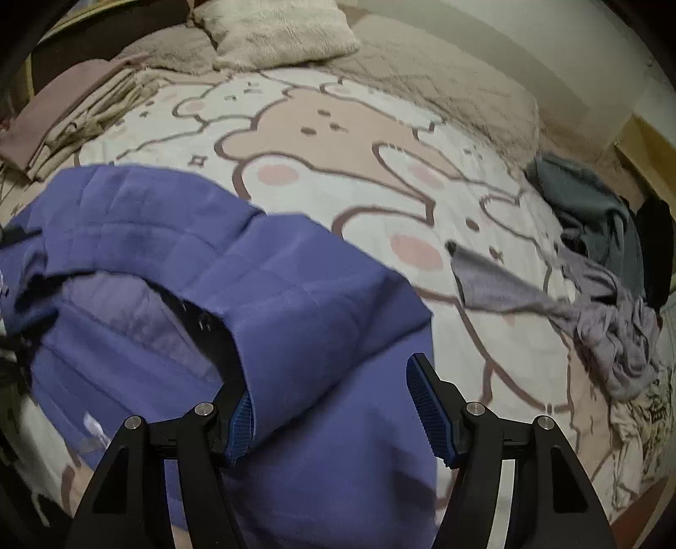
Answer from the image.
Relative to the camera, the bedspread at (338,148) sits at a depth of 319 mm.
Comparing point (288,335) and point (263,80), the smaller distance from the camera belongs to point (288,335).
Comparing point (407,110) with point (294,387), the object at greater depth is point (407,110).
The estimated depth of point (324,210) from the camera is 252 mm.
